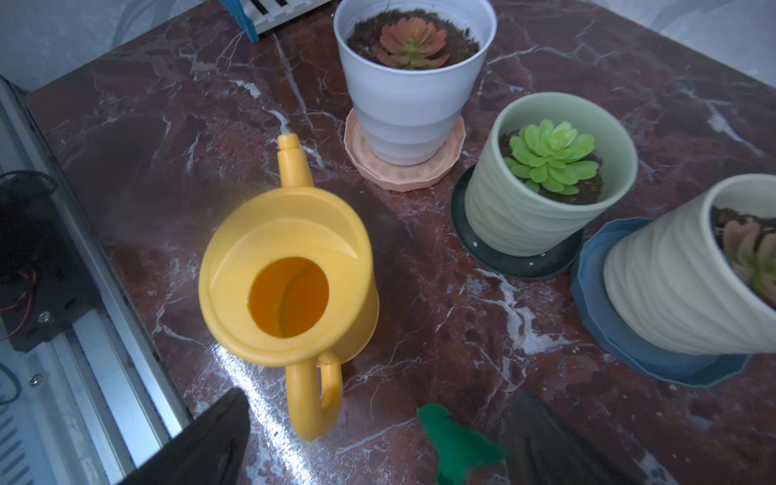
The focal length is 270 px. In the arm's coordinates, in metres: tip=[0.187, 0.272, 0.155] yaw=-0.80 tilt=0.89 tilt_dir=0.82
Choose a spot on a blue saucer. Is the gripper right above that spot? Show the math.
Blue saucer: pixel (693, 371)
Going straight down, the gripper lands at: (389, 386)
Gap right in the picture ≈ 0.249 m
Gap up in the picture ≈ 0.014 m
Picture right, in the arm's axes = (cos(yaw), sin(yaw)) = (cos(-0.80), sin(-0.80)) = (0.697, -0.717)
Picture up, in the arm's axes = (-sin(yaw), cos(yaw)) = (0.717, 0.697)
Move = gap right × picture right + gap up × picture up = 0.249 × (0.697, -0.717) + 0.014 × (0.717, 0.697) = (0.184, -0.169) m
Target = tip + move = (0.187, 0.272) + (0.184, -0.169) = (0.371, 0.103) m
Length of the move = √(0.184² + (-0.169)²) = 0.250 m
Lined up (within 0.02 m)? 0.250 ≥ 0.02, so no
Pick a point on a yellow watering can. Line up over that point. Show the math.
Yellow watering can: pixel (303, 241)
Going straight down, the gripper lands at: (389, 386)
Gap right in the picture ≈ -0.046 m
Gap up in the picture ≈ 0.071 m
Picture right, in the arm's axes = (cos(yaw), sin(yaw)) = (cos(-0.80), sin(-0.80)) = (0.697, -0.717)
Picture up, in the arm's axes = (-sin(yaw), cos(yaw)) = (0.717, 0.697)
Move = gap right × picture right + gap up × picture up = -0.046 × (0.697, -0.717) + 0.071 × (0.717, 0.697) = (0.019, 0.082) m
Target = tip + move = (0.187, 0.272) + (0.019, 0.082) = (0.206, 0.354) m
Length of the move = √(0.019² + 0.082²) = 0.084 m
Lined up before the move (within 0.02 m)? 0.084 ≥ 0.02, so no
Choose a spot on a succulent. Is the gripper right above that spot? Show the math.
Succulent: pixel (548, 147)
Going straight down, the gripper lands at: (389, 386)
Gap right in the picture ≈ 0.122 m
Gap up in the picture ≈ 0.156 m
Picture right, in the arm's axes = (cos(yaw), sin(yaw)) = (cos(-0.80), sin(-0.80)) = (0.697, -0.717)
Picture up, in the arm's axes = (-sin(yaw), cos(yaw)) = (0.717, 0.697)
Move = gap right × picture right + gap up × picture up = 0.122 × (0.697, -0.717) + 0.156 × (0.717, 0.697) = (0.197, 0.021) m
Target = tip + move = (0.187, 0.272) + (0.197, 0.021) = (0.384, 0.293) m
Length of the move = √(0.197² + 0.021²) = 0.198 m
Lined up (within 0.02 m)? 0.198 ≥ 0.02, so no
